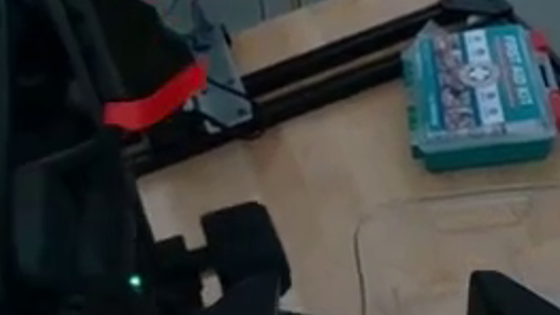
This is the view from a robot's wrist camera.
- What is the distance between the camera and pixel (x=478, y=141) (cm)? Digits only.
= 60.0
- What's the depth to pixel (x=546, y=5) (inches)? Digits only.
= 78.5
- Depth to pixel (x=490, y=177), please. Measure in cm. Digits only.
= 61.3
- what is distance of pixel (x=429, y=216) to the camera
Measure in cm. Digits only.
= 60.1
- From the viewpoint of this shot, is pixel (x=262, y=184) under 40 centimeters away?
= Nope
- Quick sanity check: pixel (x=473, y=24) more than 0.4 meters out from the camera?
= Yep
